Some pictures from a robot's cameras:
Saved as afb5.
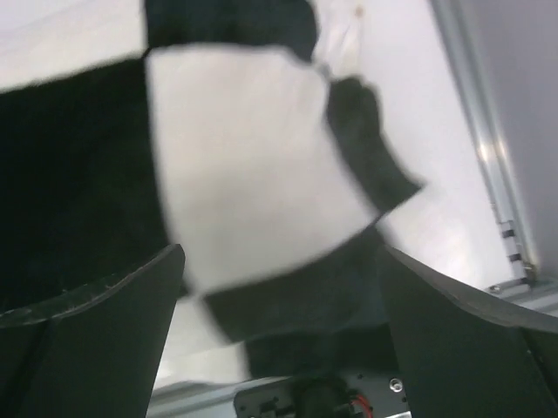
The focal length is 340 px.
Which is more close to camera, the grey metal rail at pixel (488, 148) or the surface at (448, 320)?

the surface at (448, 320)

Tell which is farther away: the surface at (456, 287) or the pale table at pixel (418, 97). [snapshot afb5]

the pale table at pixel (418, 97)

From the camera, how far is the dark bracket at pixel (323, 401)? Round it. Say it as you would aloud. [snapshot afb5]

thirty-one centimetres

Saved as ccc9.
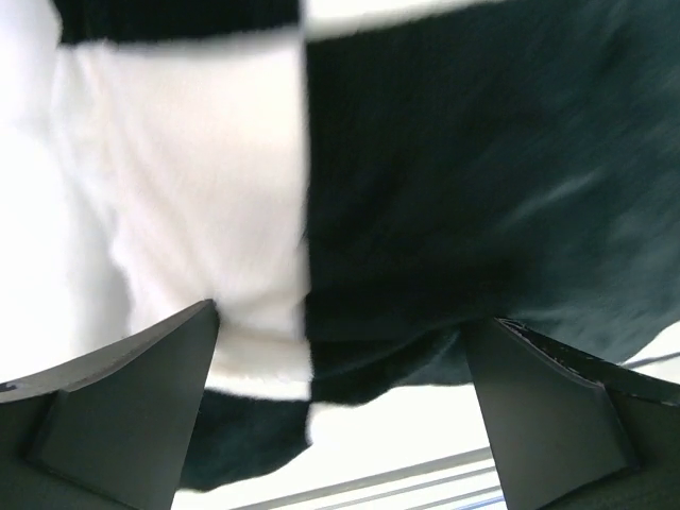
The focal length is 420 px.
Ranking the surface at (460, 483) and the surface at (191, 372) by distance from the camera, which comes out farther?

the surface at (460, 483)

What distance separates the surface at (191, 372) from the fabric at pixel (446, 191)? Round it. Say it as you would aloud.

ten centimetres

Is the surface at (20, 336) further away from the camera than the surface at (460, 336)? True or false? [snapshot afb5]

false

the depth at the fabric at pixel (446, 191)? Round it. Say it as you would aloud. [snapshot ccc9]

fourteen centimetres

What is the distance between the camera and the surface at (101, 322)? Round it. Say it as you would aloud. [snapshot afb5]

eight centimetres

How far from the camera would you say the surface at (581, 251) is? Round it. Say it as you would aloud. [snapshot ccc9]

sixteen centimetres

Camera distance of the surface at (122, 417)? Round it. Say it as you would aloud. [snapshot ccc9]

nine centimetres

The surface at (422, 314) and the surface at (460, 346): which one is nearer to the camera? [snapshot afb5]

the surface at (460, 346)

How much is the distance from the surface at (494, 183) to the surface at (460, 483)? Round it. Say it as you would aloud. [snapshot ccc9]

forty centimetres

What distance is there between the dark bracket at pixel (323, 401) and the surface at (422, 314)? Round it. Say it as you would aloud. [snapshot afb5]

twenty-five centimetres

